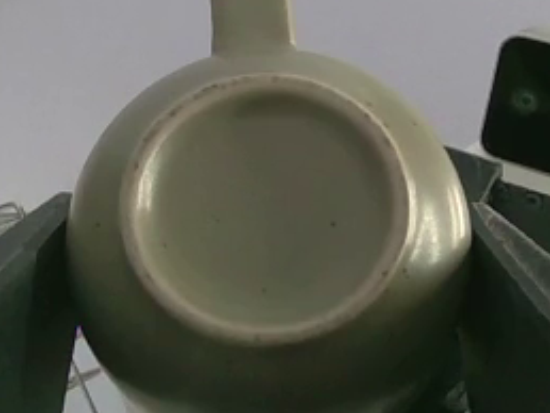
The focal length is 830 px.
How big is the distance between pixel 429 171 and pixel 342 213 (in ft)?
0.06

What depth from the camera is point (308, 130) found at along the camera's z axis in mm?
119

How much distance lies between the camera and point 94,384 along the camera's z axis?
82.1 cm

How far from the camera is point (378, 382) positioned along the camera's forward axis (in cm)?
11.7

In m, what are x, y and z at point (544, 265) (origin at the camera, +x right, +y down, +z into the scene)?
(0.037, 0.008, 0.114)

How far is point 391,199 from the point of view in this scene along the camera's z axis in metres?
0.12

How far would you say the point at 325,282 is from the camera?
114 mm

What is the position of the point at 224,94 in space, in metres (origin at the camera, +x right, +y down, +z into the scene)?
(-0.007, -0.016, 0.119)

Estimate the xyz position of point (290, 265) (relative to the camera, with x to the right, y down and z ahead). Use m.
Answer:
(0.002, 0.008, 0.115)

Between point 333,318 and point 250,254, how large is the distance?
1.4 cm

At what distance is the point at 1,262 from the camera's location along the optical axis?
11.4 cm

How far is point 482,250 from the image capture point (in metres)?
0.12

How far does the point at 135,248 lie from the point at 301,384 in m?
0.03

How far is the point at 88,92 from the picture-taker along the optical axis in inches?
32.82

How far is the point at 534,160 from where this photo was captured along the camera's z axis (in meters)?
0.27
